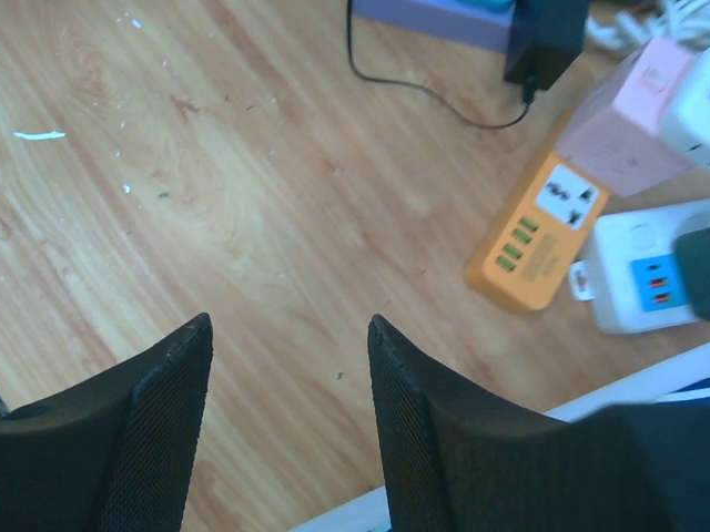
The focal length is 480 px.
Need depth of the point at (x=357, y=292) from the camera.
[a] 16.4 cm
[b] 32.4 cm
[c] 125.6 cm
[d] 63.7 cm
[b] 32.4 cm
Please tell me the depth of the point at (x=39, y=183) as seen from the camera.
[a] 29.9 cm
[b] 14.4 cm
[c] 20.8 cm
[a] 29.9 cm
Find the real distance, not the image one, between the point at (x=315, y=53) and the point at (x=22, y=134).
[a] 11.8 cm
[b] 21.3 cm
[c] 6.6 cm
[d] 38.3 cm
[b] 21.3 cm
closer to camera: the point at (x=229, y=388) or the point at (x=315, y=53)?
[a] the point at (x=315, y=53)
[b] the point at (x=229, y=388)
[b] the point at (x=229, y=388)
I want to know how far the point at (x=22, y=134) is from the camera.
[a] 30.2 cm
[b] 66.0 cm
[a] 30.2 cm
